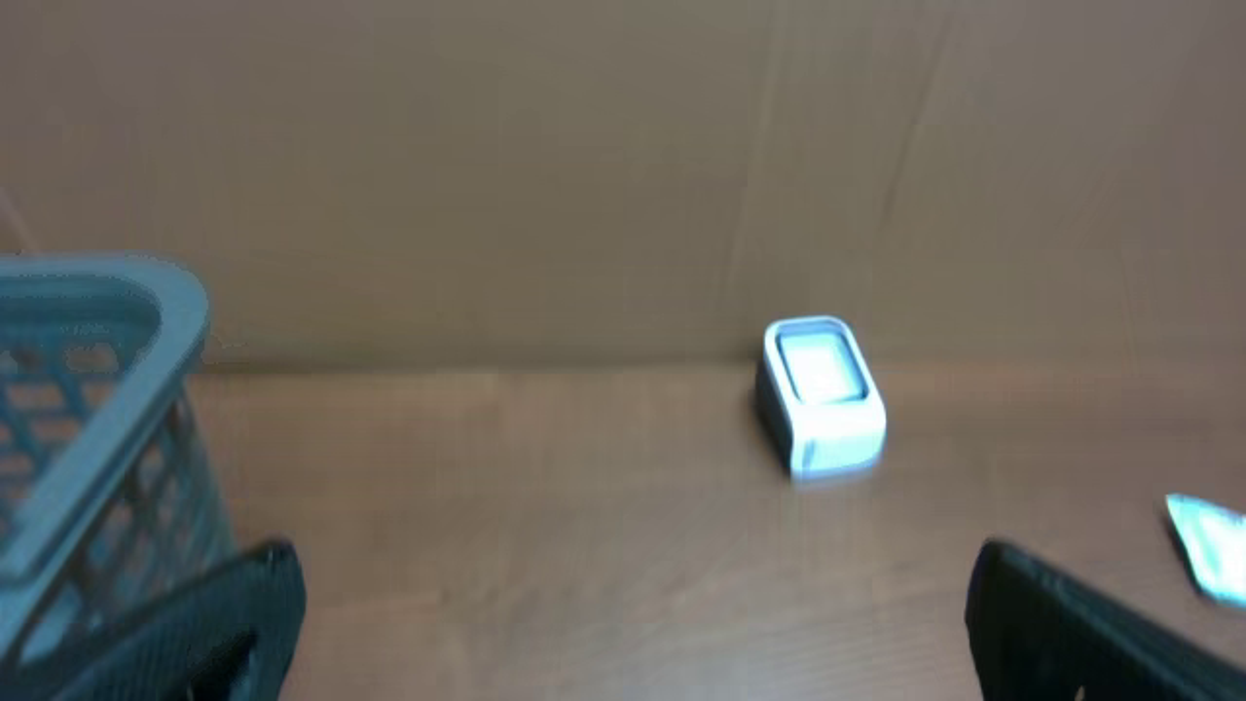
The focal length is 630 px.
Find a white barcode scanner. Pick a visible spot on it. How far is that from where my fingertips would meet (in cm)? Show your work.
Where the fingertips would meet: at (619, 576), depth ≈ 9.5 cm
White barcode scanner: at (820, 402), depth ≈ 55.1 cm
Ahead = object depth - fingertip depth = 55.1 - 9.5 = 45.6 cm
Right of the fingertips ≈ 17.0 cm
Down from the fingertips ≈ 0.9 cm
Total distance = √(ahead² + right² + down²) = √(45.6² + 17.0² + 0.9²) = 48.7 cm
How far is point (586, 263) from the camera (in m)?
0.607
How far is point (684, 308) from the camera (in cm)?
64.8
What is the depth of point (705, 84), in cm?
51.1
